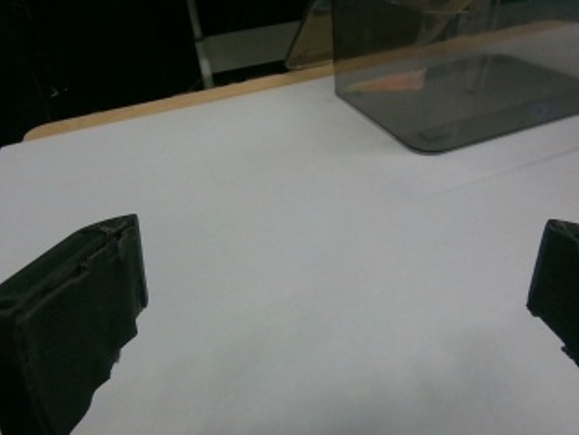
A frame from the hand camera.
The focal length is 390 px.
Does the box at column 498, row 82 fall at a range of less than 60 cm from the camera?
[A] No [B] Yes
B
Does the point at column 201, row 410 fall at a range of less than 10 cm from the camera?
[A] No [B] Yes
A
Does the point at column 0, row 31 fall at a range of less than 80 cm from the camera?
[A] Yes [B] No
B
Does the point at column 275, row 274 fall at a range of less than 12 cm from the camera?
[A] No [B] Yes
A
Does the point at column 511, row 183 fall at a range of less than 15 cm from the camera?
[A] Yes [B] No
B
